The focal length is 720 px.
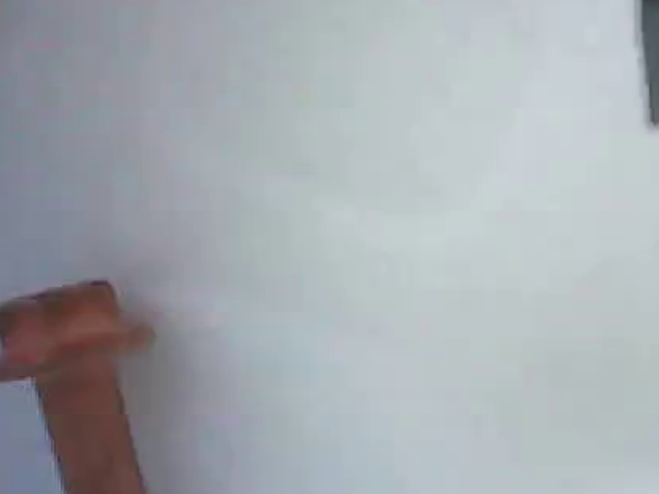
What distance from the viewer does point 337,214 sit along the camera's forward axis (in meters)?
0.185

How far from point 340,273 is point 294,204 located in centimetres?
2.1

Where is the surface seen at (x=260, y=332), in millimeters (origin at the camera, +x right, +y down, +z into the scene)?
(-17, 21, 178)

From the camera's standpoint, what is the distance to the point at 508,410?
0.178 meters

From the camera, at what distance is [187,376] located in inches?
6.89

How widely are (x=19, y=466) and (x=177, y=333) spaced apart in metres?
0.044

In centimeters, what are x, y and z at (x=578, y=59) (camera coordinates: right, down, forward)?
(7.0, -5.3, 19.8)

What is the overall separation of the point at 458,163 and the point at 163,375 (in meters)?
0.092

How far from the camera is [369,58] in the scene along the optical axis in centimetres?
19.4

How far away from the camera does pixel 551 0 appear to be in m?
0.201

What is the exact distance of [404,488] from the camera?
0.172 meters

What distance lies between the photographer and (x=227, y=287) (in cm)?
18.0

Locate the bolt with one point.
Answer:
(85, 454)

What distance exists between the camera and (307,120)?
7.47 inches

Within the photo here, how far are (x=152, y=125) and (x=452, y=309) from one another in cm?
8.9
